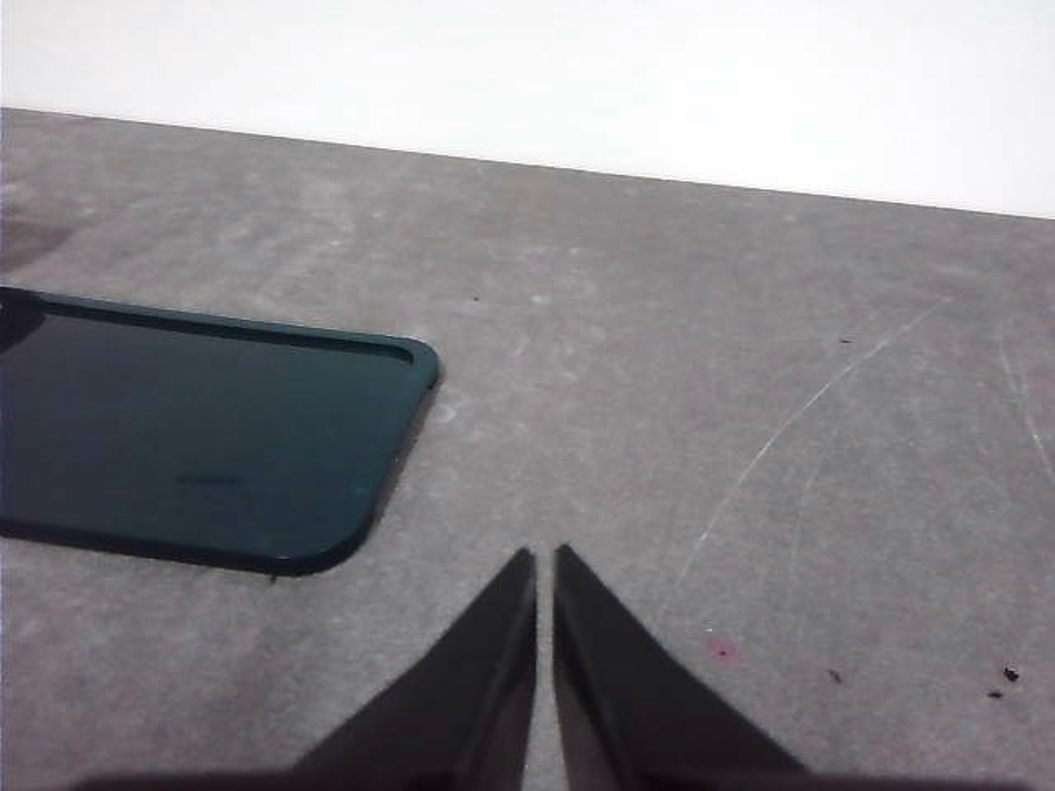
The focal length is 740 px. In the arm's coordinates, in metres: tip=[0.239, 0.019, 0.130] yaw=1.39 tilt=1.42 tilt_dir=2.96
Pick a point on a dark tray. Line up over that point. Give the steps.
Dark tray: at (192, 437)
Going straight down, the gripper lands: below the picture
Error right in the picture ~ -0.151 m
Error up in the picture ~ 0.179 m
Picture right, in the arm's axes = (cos(yaw), sin(yaw)) = (cos(1.39), sin(1.39)) = (0.180, 0.984)
Picture up, in the arm's axes = (-sin(yaw), cos(yaw)) = (-0.984, 0.180)
Move = error right * picture right + error up * picture up = -0.151 * (0.180, 0.984) + 0.179 * (-0.984, 0.180) = (-0.203, -0.116) m
Target = tip + move = (0.239, 0.019) + (-0.203, -0.116) = (0.036, -0.097) m
Distance to move = sqrt((-0.203)**2 + (-0.116)**2) = 0.234 m
Lined up before moving (within 0.02 m)? 0.234 >= 0.02, so no
